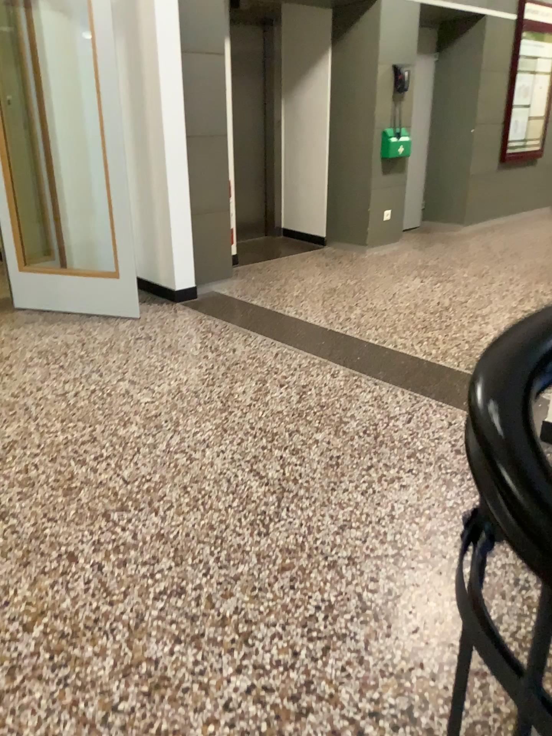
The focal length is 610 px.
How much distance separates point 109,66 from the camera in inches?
137

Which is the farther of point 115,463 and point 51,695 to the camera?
point 115,463

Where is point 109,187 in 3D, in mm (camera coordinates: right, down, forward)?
(-994, -1039, 3656)

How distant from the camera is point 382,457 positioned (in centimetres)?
240

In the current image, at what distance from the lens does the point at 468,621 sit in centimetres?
63

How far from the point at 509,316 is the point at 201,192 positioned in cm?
224

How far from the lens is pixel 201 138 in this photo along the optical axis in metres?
4.16

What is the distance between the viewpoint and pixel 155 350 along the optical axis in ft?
11.4

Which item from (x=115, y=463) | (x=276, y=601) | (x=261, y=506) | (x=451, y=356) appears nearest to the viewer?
(x=276, y=601)

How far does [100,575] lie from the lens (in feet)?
5.90

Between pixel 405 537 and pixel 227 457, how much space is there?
790mm

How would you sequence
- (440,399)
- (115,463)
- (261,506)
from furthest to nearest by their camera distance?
(440,399), (115,463), (261,506)

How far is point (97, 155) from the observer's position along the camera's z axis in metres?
3.58

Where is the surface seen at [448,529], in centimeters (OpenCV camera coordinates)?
(56, 55, 198)

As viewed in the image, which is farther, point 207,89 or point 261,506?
point 207,89

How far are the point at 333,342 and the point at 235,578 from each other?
6.55ft

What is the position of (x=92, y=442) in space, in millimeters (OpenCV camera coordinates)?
(-756, 343, 2520)

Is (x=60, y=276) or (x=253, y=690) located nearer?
(x=253, y=690)

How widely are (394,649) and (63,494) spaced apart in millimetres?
1266

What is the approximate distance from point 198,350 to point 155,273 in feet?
3.65

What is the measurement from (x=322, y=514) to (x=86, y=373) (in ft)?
5.44

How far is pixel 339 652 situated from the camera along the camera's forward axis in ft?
5.04

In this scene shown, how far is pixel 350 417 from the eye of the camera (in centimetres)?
271
